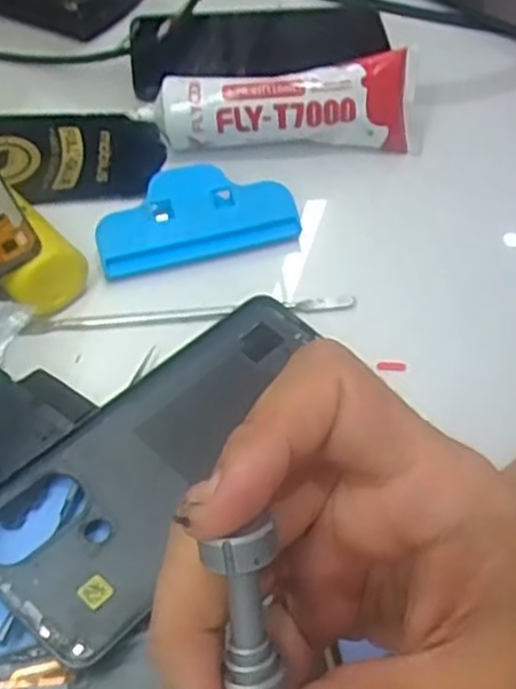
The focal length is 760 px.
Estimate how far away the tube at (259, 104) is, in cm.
42.6
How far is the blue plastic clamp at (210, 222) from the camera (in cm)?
39.2
